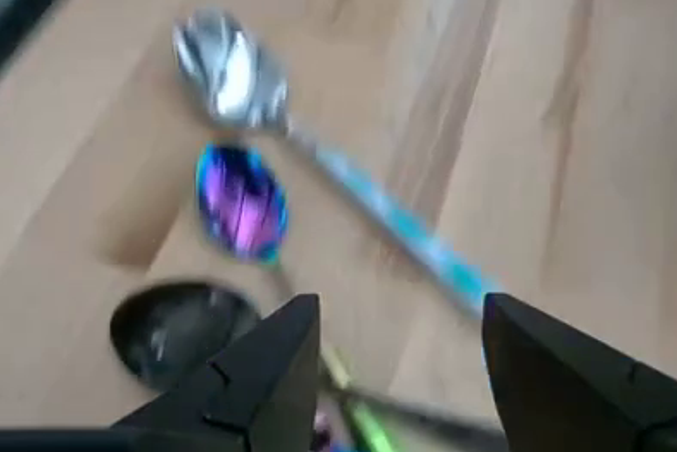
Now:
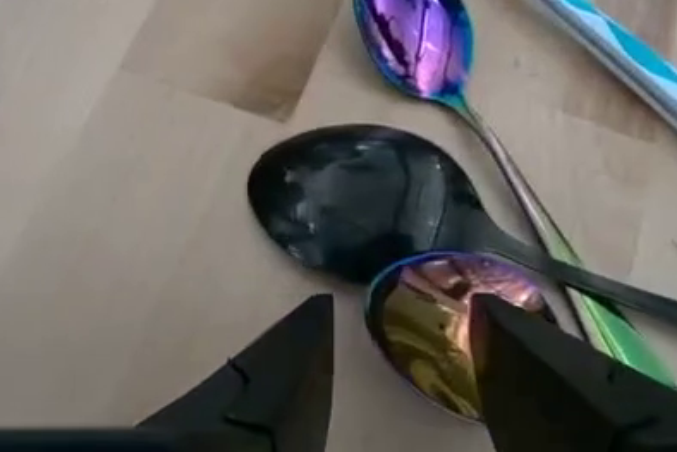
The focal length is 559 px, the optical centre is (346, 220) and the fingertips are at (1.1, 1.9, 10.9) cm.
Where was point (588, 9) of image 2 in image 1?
[370, 191]
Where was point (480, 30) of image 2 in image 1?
[294, 205]
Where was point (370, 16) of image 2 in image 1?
[204, 202]
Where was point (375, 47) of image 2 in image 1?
[208, 223]
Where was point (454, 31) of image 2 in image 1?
[265, 213]
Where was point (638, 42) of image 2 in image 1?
[404, 216]
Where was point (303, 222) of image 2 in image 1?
[153, 353]
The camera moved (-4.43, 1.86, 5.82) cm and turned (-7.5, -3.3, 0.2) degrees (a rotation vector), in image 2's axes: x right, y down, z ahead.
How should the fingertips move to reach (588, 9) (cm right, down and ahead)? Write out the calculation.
In image 1: (370, 191)
Lens distortion: small
Corrected for the turn = (370, 191) rotated by (7.5, 3.3, -0.2) degrees = (403, 116)
Disparity in x = 403 - 588 = -185 px
Pixels from centre = 403 - 346 = 57 px
Depth = (focal length * move right - pixels from centre * move ahead) / disparity = (559 * (-4.43) - 57 * 5.82) / (-185) = (-2476.37 - 331.74) / (-185) = -2808.11 / (-185) = 15.2 cm
Right of the camera = (x - centre x) * depth / focal length = (588 - 346) * 15.2 / 559 = 6.6 cm
Down from the camera = (y - centre y) * depth / focal length = (9 - 220) * 15.2 / 559 = -5.7 cm
From the fingertips = (right, down, depth) - fingertips = (6.6, -5.7, 15.2) - (1.1, 1.9, 10.9) = (5.5, -7.6, 4.3) cm
If I closed now, would that point be between the fingertips? no
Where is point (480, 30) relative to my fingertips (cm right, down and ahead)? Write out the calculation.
In image 1: (294, 205)
Lens distortion: small
Corrected for the turn = (294, 205) rotated by (7.5, 3.3, -0.2) degrees = (326, 131)
Disparity in x = 326 - 480 = -154 px
Pixels from centre = 326 - 346 = -20 px
Depth = (focal length * move right - pixels from centre * move ahead) / disparity = (559 * (-4.43) - (-20) * 5.82) / (-154) = (-2476.37 - (-116.4)) / (-154) = -2359.97 / (-154) = 15.3 cm
Right of the camera = (x - centre x) * depth / focal length = (480 - 346) * 15.3 / 559 = 3.7 cm
Down from the camera = (y - centre y) * depth / focal length = (30 - 220) * 15.3 / 559 = -5.2 cm
From the fingertips = (right, down, depth) - fingertips = (3.7, -5.2, 15.3) - (1.1, 1.9, 10.9) = (2.6, -7.1, 4.4) cm
If I closed now, would that point be between the fingertips? no
